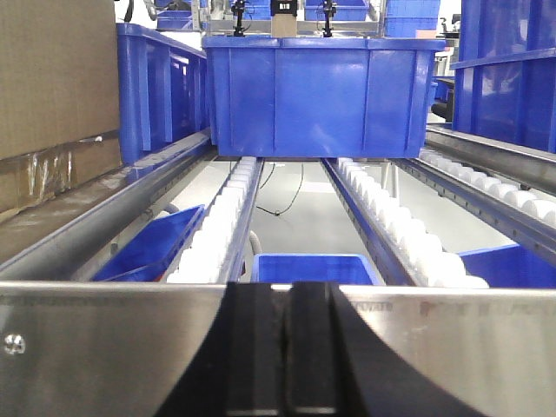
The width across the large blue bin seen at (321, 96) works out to 17.8cm.
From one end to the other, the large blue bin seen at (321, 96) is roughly 34.8cm.
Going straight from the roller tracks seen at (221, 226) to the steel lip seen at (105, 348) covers 18.2cm.
